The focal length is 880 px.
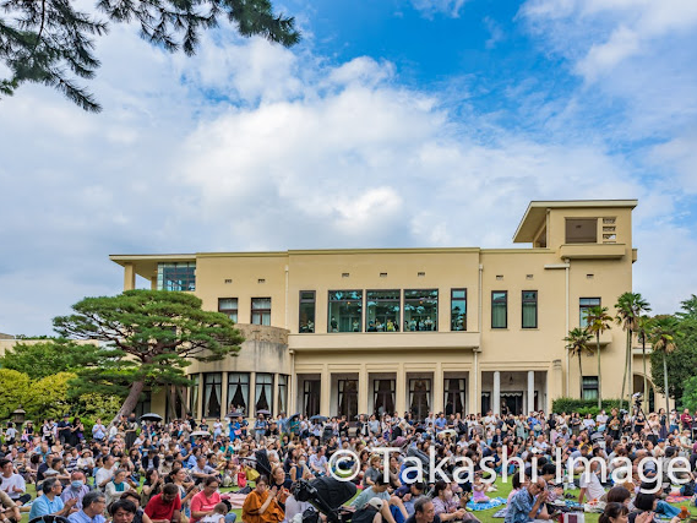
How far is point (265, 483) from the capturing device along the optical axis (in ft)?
45.2

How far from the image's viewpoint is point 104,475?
644 inches

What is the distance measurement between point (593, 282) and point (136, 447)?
27763mm

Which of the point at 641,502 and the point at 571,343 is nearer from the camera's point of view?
the point at 641,502

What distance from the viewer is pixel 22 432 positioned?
1336 inches

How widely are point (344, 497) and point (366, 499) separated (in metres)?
0.34

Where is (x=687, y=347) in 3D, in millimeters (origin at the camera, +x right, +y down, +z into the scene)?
(16671, 4213, 43047)

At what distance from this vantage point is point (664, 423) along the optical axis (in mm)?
31414

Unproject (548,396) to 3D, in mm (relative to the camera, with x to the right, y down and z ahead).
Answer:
(10115, 6827, 44459)

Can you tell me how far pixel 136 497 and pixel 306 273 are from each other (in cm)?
3677

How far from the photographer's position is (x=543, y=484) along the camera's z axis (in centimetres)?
1278

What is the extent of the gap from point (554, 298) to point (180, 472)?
3459 centimetres

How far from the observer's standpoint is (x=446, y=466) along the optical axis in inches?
740

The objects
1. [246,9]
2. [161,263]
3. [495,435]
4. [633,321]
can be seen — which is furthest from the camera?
[161,263]

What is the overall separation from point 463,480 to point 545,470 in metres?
5.01

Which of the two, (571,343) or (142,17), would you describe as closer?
(142,17)

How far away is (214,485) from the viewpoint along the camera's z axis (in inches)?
517

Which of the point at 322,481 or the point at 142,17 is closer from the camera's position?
the point at 142,17

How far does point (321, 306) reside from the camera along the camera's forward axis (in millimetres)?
46924

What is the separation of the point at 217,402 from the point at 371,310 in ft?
30.9

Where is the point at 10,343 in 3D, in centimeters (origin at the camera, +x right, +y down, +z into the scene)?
(-2057, 500, 5375)

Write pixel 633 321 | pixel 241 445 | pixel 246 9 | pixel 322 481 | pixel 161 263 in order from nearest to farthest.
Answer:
pixel 246 9 < pixel 322 481 < pixel 241 445 < pixel 633 321 < pixel 161 263

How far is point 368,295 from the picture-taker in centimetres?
4680
